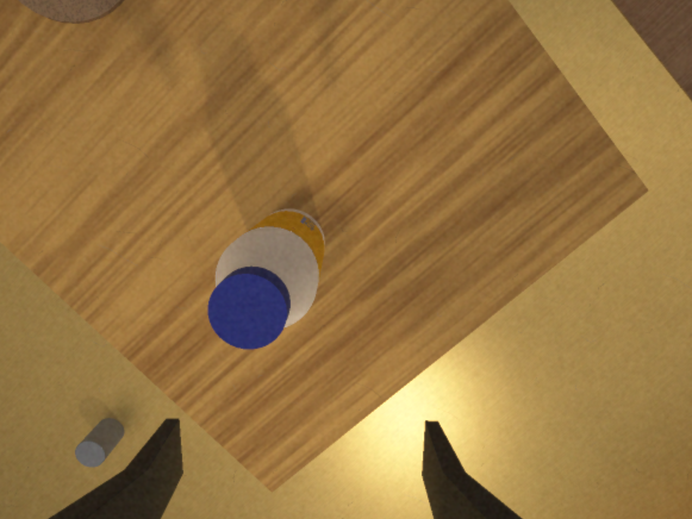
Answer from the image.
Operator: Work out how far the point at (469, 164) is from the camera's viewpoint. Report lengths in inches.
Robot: 12.5
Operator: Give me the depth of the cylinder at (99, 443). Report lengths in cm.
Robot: 32.5
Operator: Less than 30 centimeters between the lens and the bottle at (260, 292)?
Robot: Yes
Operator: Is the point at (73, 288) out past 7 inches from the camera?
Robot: Yes
